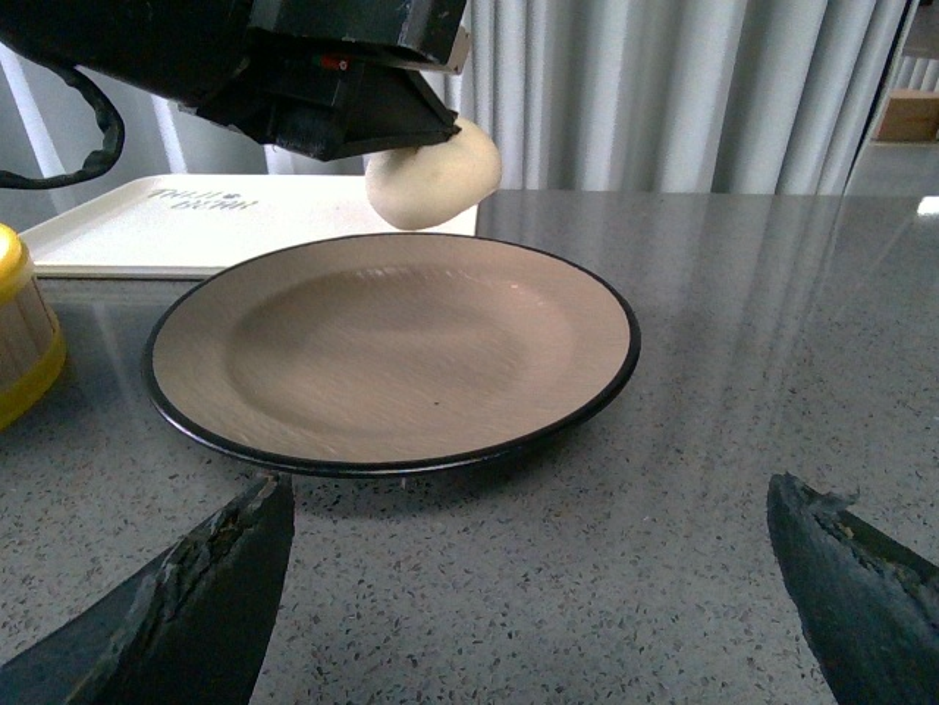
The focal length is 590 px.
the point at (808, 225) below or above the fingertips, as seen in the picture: Above.
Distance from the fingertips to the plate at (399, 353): 0.22 m.
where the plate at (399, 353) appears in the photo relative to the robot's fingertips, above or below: Above.
